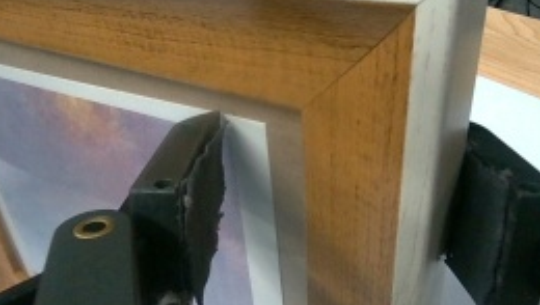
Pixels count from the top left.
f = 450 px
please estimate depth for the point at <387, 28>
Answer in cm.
6.1 cm.
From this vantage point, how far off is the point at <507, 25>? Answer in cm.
35.4 cm.
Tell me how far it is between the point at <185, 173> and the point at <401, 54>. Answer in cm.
3.8 cm.
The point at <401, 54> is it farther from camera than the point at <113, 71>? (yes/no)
No.
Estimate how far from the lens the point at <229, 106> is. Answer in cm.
9.2 cm.
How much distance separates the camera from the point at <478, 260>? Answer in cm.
7.7 cm.
